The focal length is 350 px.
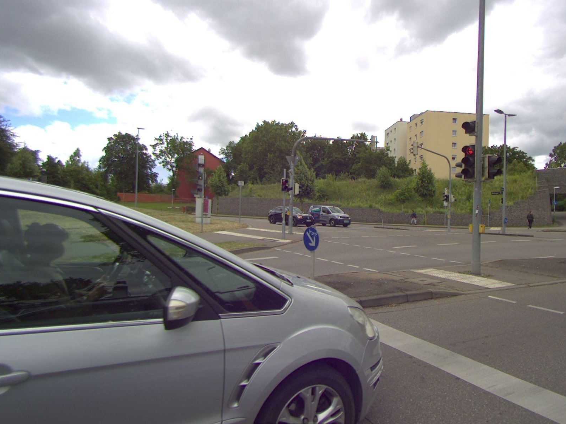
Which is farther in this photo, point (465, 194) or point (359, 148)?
point (359, 148)

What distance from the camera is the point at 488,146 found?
69.2m

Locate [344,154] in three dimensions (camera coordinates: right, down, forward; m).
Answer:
(13.33, -11.96, 75.07)

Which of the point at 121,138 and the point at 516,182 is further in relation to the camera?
the point at 121,138

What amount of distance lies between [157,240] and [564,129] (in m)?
83.9

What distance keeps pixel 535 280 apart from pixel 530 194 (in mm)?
36228

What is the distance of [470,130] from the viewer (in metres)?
8.43

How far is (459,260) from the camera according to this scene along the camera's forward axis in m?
10.5

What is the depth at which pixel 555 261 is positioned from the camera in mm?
9721

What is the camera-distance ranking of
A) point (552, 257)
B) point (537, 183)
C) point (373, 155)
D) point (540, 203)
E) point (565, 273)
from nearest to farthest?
1. point (565, 273)
2. point (552, 257)
3. point (540, 203)
4. point (537, 183)
5. point (373, 155)

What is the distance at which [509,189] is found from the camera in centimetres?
4023

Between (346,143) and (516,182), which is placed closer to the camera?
(516,182)

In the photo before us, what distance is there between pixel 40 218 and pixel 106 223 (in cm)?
24

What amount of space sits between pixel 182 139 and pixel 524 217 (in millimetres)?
62385

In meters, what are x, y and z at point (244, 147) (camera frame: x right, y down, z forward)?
(-8.04, -13.06, 74.11)

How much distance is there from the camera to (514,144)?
68.5 m

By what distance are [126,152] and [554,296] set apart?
82.7 m

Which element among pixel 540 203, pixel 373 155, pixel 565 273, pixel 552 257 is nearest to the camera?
pixel 565 273

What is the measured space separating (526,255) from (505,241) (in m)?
6.29

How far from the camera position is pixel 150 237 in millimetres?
1642

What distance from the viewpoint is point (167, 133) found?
258ft

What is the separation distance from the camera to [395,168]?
64.3 m

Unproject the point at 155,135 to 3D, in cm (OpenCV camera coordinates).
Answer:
(-2788, -1618, 7820)
